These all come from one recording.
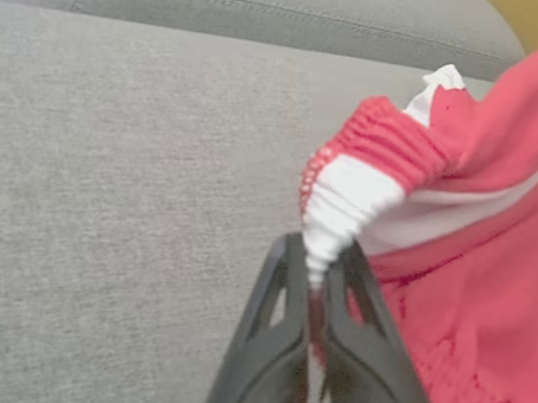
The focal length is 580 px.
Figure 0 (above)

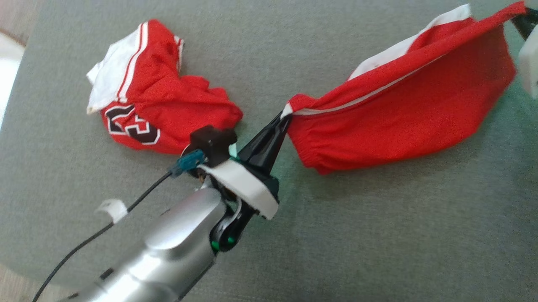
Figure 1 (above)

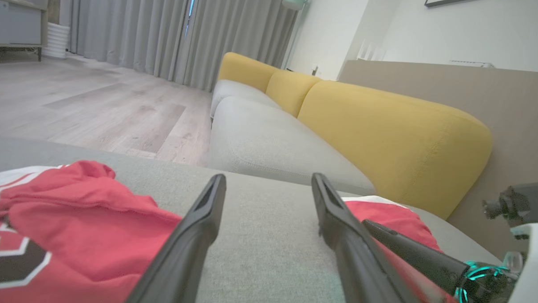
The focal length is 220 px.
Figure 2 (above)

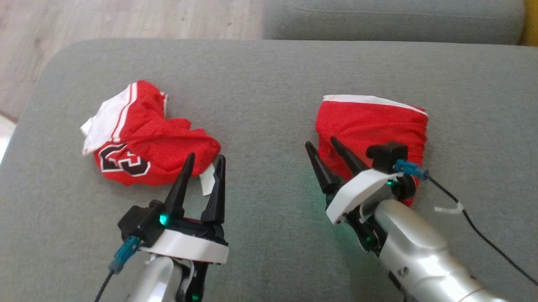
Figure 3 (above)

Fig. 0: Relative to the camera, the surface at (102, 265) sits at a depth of 18.1 cm.
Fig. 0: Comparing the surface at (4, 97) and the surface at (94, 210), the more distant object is the surface at (4, 97).
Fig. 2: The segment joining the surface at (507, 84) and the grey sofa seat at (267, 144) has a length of 92.1 cm.
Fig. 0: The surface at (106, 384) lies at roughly 15.3 cm from the camera.
